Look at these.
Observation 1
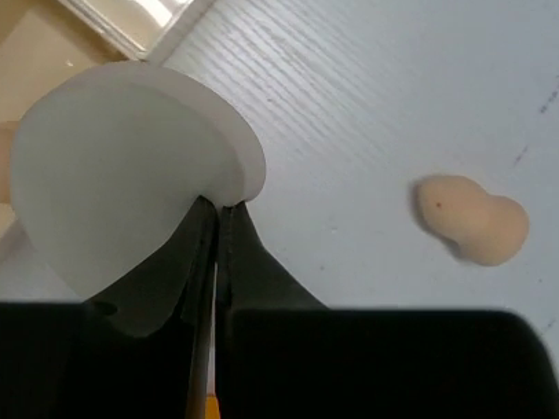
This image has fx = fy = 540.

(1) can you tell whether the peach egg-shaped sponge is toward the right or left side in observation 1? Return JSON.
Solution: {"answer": "right"}
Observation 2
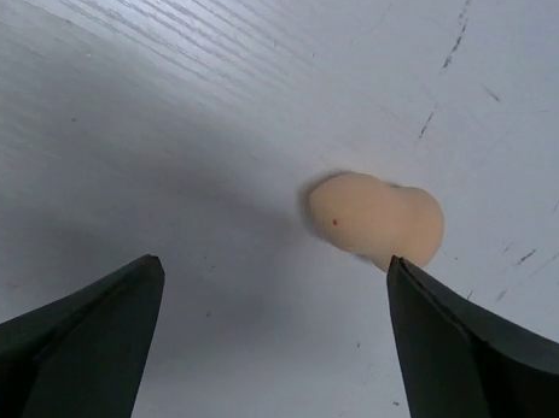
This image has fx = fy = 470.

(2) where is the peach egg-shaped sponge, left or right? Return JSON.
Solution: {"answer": "right"}
